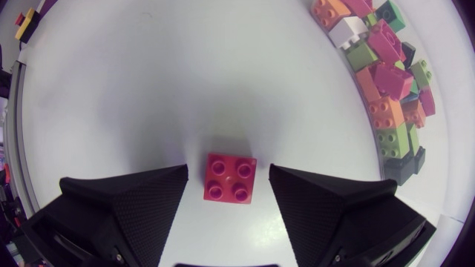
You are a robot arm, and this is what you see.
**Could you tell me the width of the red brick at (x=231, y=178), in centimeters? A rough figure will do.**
Around 3 centimeters

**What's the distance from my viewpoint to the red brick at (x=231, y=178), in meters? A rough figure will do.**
Around 0.10 meters

